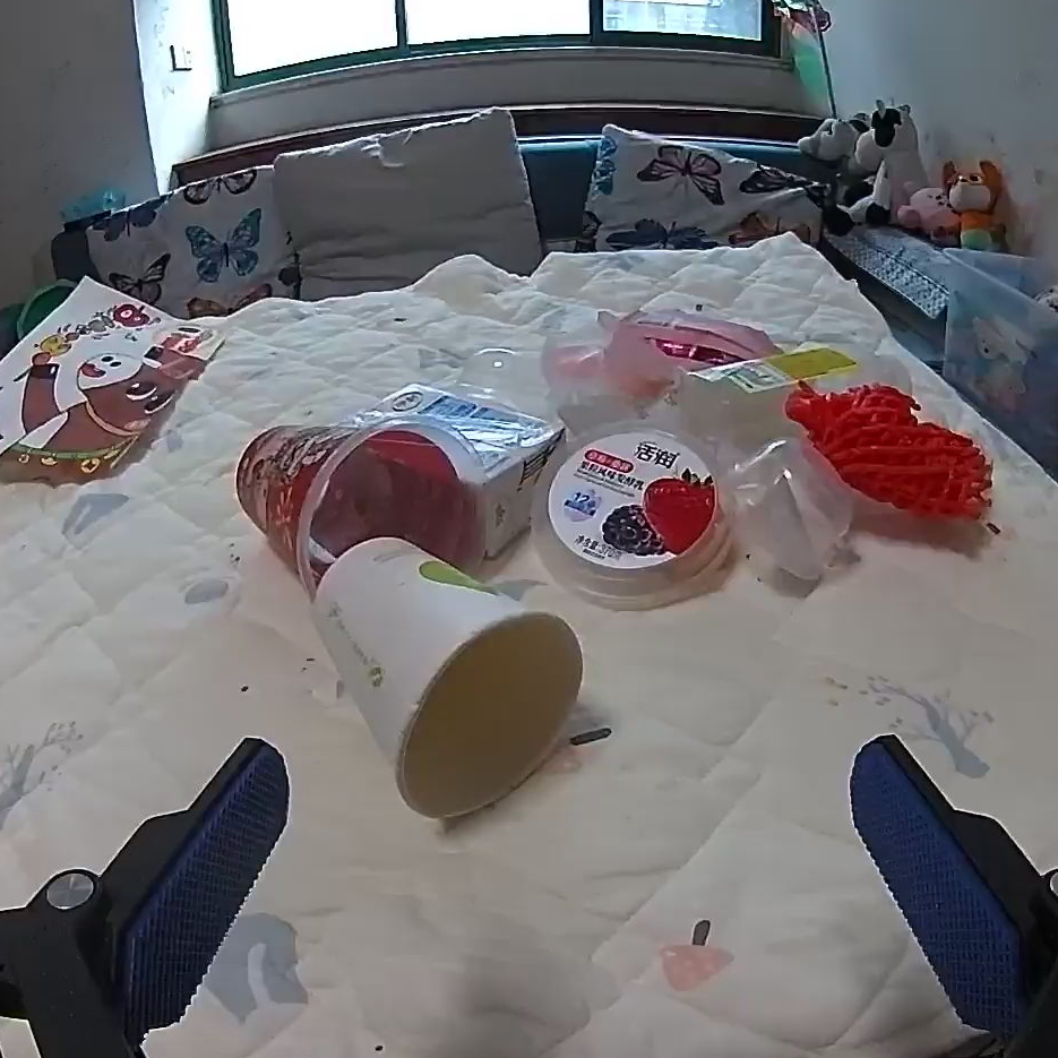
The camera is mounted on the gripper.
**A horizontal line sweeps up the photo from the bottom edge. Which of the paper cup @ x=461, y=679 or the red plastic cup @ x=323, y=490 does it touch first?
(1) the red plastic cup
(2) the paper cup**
2

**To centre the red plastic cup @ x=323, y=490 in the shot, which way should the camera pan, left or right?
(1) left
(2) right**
1

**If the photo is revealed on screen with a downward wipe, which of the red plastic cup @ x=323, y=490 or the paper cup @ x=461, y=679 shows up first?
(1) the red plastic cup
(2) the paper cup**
1

